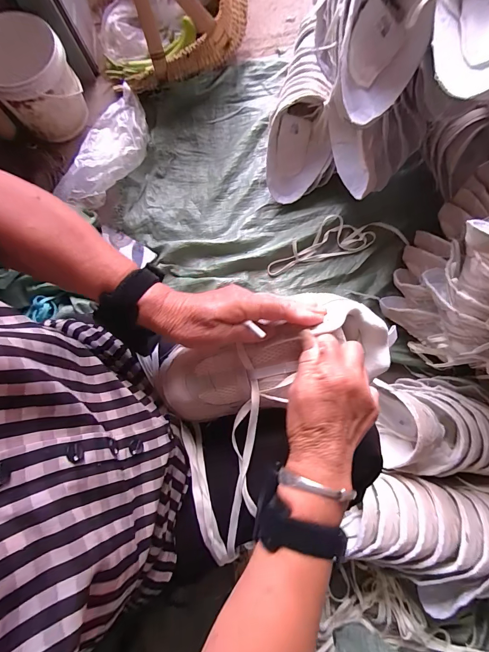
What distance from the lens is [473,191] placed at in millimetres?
666

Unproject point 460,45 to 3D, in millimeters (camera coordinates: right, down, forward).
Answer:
(318, -412, 467)

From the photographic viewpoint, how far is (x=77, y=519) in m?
0.198

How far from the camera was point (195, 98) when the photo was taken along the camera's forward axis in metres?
0.868

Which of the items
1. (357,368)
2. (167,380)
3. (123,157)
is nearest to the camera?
(357,368)

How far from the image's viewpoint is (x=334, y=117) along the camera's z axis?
712 millimetres

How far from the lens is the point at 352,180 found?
0.713m

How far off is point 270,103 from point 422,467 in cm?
94.7

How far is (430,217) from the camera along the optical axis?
766 millimetres

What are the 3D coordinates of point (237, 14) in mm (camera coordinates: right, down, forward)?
(-14, -764, 798)

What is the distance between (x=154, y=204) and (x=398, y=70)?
58.4 centimetres

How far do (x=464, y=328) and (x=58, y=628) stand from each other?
61.0 centimetres

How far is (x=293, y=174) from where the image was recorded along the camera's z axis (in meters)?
0.796

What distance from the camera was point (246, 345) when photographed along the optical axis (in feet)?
1.090

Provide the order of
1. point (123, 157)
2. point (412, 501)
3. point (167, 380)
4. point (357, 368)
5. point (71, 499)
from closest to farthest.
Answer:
point (71, 499) → point (357, 368) → point (167, 380) → point (412, 501) → point (123, 157)

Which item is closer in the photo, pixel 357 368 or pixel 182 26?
pixel 357 368

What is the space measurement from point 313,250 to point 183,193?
1.209 feet

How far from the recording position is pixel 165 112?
0.884 metres

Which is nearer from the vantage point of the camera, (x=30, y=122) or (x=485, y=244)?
(x=485, y=244)

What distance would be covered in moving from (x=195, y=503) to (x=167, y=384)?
0.133 m

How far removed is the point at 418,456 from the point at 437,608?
0.883 feet

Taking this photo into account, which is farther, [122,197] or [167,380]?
[122,197]

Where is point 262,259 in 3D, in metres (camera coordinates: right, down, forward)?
(0.047, -0.162, 0.786)
